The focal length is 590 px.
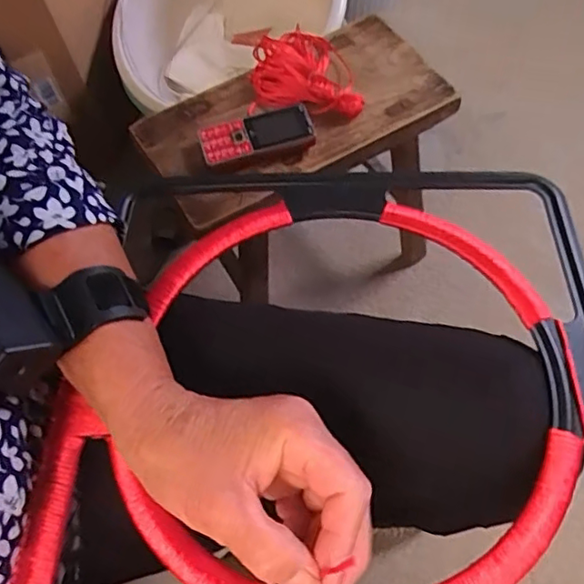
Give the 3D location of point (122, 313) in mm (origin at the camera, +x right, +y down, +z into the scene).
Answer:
(-91, 12, 319)

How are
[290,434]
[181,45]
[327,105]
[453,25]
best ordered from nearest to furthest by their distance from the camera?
[290,434] → [327,105] → [181,45] → [453,25]

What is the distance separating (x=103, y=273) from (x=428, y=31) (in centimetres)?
112.0

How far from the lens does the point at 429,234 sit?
1.366ft

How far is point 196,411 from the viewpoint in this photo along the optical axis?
288 mm

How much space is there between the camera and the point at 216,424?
283mm

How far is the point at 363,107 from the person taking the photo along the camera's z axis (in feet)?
2.365

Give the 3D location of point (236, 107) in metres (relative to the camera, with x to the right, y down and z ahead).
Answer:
(-0.070, -0.230, 0.739)

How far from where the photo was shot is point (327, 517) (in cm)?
27.0

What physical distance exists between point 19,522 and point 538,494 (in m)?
0.270

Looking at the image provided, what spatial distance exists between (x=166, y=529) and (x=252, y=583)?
0.053m

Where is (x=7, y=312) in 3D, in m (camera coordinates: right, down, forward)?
(-0.139, 0.010, 0.290)

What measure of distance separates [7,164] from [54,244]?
5.5 centimetres

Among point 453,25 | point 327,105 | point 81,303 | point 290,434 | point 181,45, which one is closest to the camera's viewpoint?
point 290,434

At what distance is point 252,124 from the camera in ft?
2.271

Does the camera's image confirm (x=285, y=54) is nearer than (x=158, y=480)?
No

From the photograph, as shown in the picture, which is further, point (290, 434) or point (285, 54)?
point (285, 54)

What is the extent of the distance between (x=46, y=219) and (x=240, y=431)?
16.4 cm

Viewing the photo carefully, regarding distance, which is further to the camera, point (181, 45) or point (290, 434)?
point (181, 45)

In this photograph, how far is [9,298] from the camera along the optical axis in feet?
0.981

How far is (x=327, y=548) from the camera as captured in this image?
0.883 ft

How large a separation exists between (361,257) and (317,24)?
41.4cm

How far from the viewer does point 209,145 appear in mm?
682
